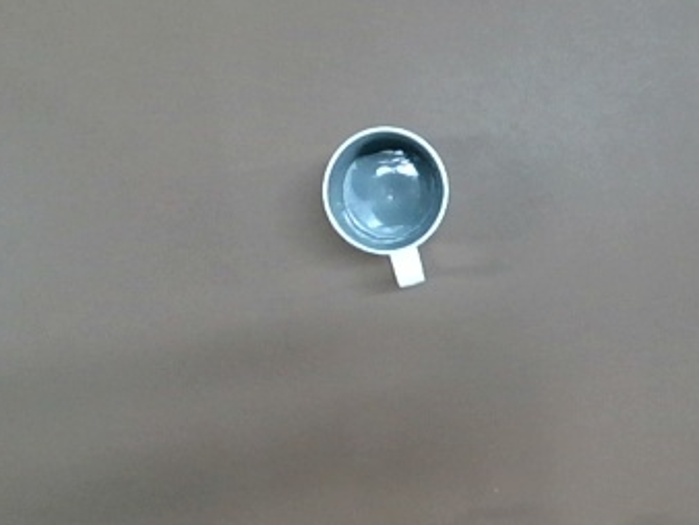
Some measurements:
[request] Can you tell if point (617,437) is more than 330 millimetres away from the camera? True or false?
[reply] True
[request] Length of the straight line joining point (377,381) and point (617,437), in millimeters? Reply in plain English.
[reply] Somewhere around 197 millimetres.
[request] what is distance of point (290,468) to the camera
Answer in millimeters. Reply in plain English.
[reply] 645 millimetres, roughly.
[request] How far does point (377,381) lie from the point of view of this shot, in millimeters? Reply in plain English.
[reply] Roughly 633 millimetres from the viewpoint.
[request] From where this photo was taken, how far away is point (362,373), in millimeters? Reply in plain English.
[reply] Maybe 633 millimetres.
